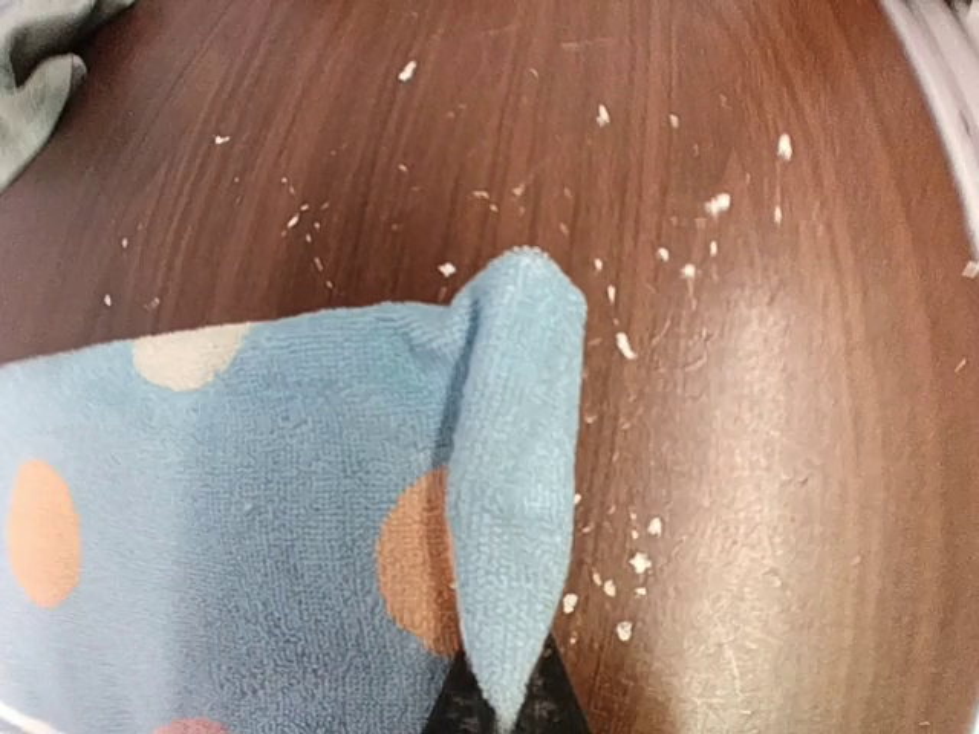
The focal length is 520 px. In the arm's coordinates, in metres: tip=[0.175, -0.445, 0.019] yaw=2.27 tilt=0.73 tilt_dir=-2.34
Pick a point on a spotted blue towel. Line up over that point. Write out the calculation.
Spotted blue towel: pixel (233, 554)
Where the gripper would land: (511, 642)
Gap right in the picture ≈ -0.060 m
Gap up in the picture ≈ 0.015 m
Picture right, in the arm's axes = (cos(yaw), sin(yaw)) = (cos(2.27), sin(2.27)) = (-0.644, 0.765)
Picture up, in the arm's axes = (-sin(yaw), cos(yaw)) = (-0.765, -0.644)
Move = gap right × picture right + gap up × picture up = -0.060 × (-0.644, 0.765) + 0.015 × (-0.765, -0.644) = (0.027, -0.056) m
New position = tip + move = (0.175, -0.445) + (0.027, -0.056) = (0.202, -0.501) m
Length of the move = √(0.027² + (-0.056)²) = 0.062 m
Already lined up (within 0.02 m)? 0.062 ≥ 0.02, so no
